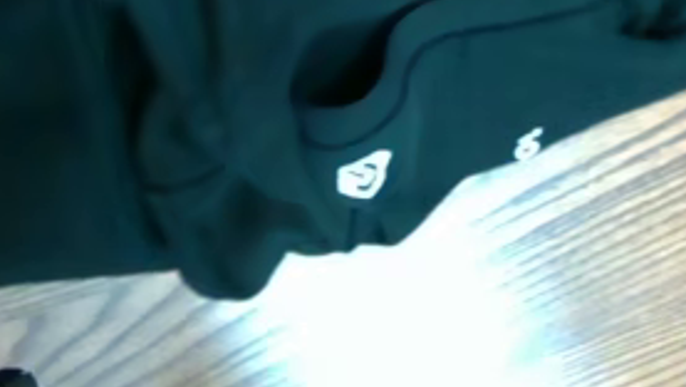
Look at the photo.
* **depth to the spot at pixel [605, 45]:** 28.6 cm
* **camera proximity the spot at pixel [328, 375] vs the spot at pixel [226, 298]:** the spot at pixel [226, 298]
* **depth diff the spot at pixel [347, 301] - the spot at pixel [75, 120]:** 7.8 cm
* **the spot at pixel [558, 50] distance from viewpoint:** 28.3 cm
* **estimated depth of the spot at pixel [501, 147]:** 30.4 cm
